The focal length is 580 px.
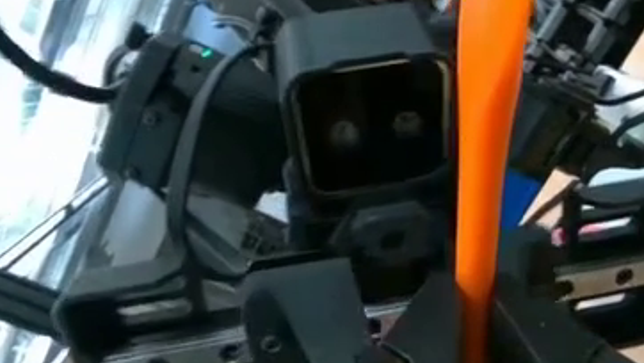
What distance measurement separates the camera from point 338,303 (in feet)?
0.498

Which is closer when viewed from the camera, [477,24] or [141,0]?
[477,24]

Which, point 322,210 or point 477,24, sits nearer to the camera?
point 477,24

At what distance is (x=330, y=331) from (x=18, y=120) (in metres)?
4.638

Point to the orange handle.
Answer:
(474, 317)

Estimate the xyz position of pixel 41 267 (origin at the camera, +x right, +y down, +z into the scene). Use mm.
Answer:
(-2175, 688, 4903)

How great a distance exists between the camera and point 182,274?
0.551ft

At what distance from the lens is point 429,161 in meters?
0.173

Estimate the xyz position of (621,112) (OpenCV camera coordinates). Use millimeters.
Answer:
(270, -62, 485)

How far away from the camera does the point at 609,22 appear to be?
193.4 centimetres

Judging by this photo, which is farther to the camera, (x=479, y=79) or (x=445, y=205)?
(x=445, y=205)

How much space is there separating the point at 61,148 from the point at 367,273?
4.994 metres

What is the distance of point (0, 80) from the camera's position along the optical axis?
403.2 cm

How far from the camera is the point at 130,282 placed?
16.7 centimetres

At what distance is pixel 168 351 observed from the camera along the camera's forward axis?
0.557ft

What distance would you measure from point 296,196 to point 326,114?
26mm

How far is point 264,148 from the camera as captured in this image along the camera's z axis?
0.755 feet

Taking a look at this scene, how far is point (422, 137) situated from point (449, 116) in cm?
1.0
